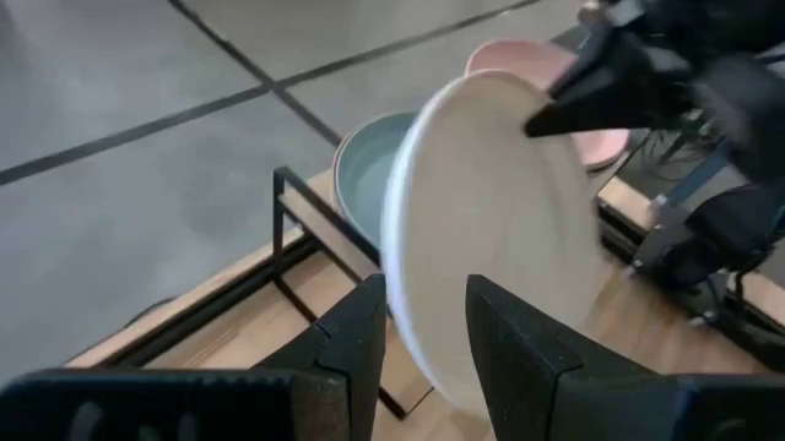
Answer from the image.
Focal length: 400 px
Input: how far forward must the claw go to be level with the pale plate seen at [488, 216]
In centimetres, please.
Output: ~12.3cm
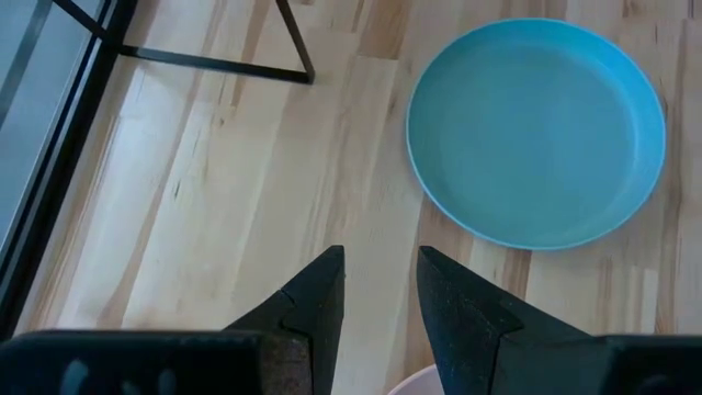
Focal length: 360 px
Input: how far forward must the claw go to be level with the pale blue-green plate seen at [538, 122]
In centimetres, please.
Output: ~19.7cm
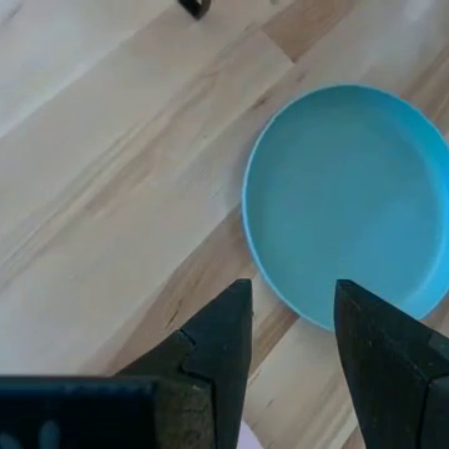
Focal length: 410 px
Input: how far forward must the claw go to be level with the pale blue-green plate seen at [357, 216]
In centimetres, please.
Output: ~20.5cm
